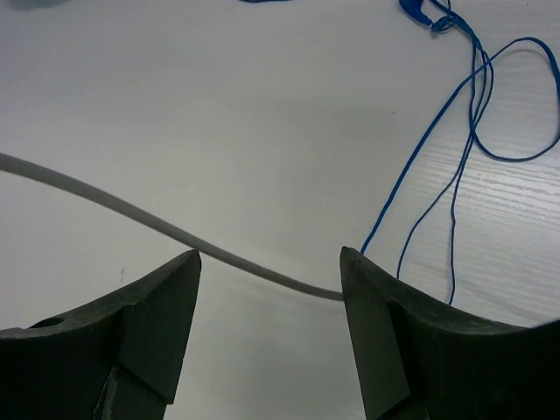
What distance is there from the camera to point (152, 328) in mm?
94

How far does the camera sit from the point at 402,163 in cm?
21.7

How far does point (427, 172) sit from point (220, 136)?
0.155 meters

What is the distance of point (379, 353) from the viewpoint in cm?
9.1

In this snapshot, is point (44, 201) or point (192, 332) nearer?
point (192, 332)

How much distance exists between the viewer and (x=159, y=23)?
1.026 ft

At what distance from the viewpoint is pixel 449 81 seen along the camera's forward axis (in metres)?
0.212

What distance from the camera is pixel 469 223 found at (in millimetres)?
199

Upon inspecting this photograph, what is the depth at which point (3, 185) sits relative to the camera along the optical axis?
1.228 feet

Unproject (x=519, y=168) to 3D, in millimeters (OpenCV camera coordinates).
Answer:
(134, -25, 192)

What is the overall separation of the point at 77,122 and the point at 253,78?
0.641 ft

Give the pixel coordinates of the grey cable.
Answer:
[176, 231]

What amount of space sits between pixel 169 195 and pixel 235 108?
89 millimetres

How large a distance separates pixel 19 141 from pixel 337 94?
0.350 meters

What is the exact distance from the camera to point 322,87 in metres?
0.244

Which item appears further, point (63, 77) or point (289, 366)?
point (63, 77)

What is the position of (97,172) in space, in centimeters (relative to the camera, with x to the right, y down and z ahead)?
(-17.2, -3.7, 32.0)
